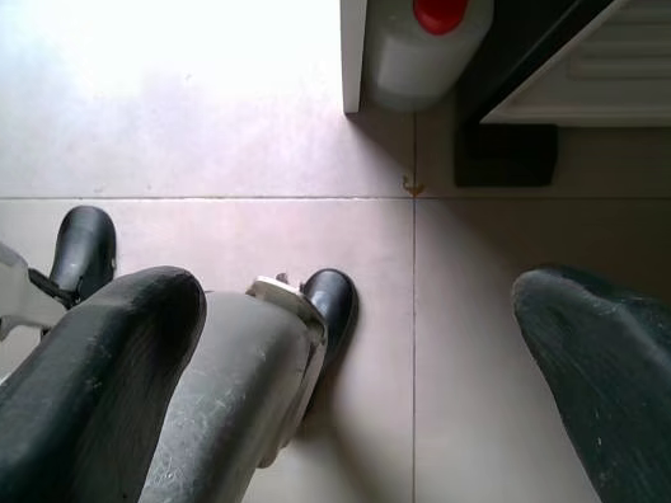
Query: Which is nearer to the camera, would you say: the red cap near [432, 14] or point [252, 175]?
Result: The red cap near [432, 14]
Query: Point [450, 470]: more than 10 inches from the lens or not?
Result: Yes
Query: What's the camera's distance to point [137, 245]? In inches, please.
Result: Roughly 25.4 inches
Query: please estimate depth for point [71, 69]
In inches, please.
Result: Roughly 25.4 inches
Query: Between the red cap near [432, 14] and point [252, 175], what's the distance? In inches, please.
Result: Roughly 12.5 inches
Query: How much distance separates the camera from point [127, 179]? In inches, please.
Result: Roughly 25.4 inches
